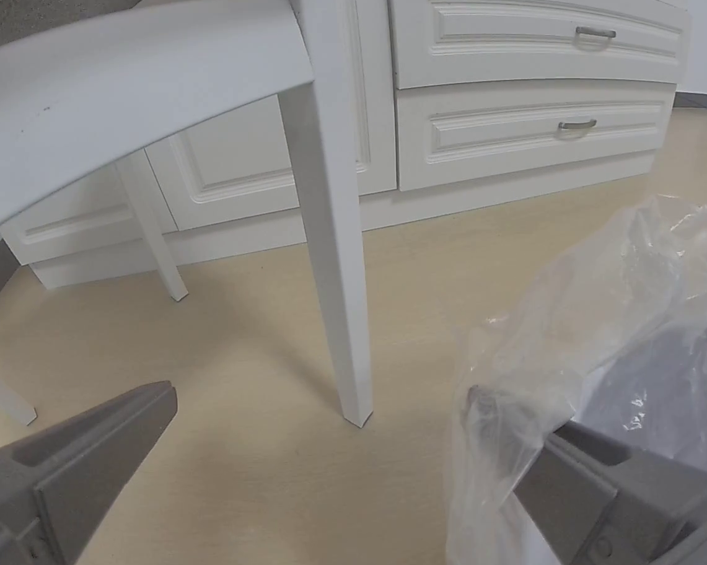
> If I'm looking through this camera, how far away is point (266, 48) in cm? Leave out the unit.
9.2
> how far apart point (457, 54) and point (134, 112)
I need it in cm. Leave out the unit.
49.4
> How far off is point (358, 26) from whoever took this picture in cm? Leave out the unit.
35.6
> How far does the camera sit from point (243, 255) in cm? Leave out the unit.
58.8
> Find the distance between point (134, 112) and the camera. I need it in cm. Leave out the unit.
6.5
